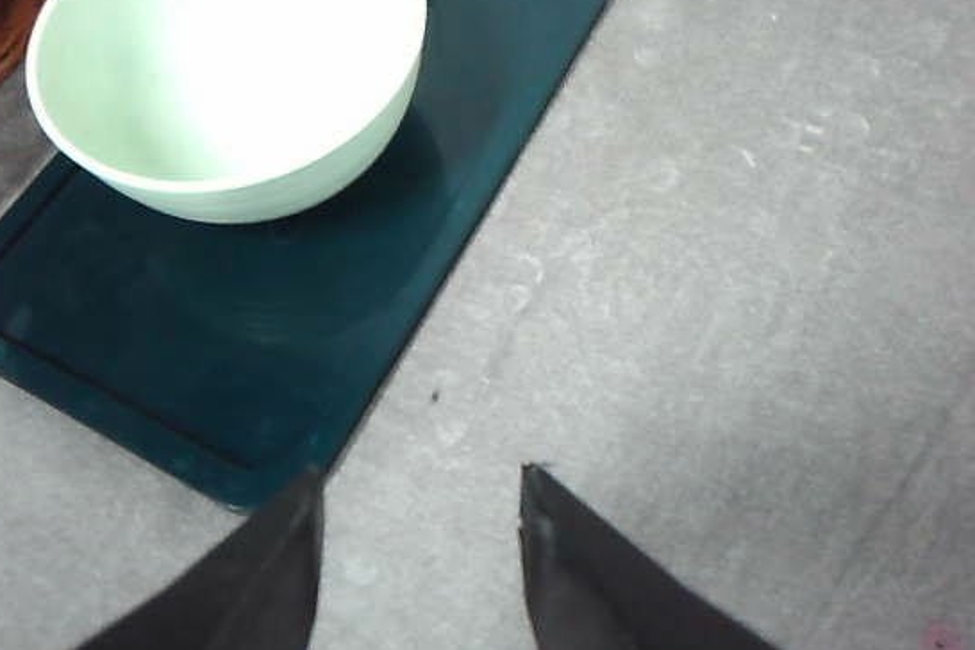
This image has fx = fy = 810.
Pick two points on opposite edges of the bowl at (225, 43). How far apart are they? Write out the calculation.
True size ~ 13.3 cm
Edge pixels: (47, 3), (411, 94)
Size in the image = sqrt((411 - 47)**2 + (94 - 3)**2) = 375 px
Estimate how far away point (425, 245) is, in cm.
28.9
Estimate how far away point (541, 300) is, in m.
0.280
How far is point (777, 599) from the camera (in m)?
0.232
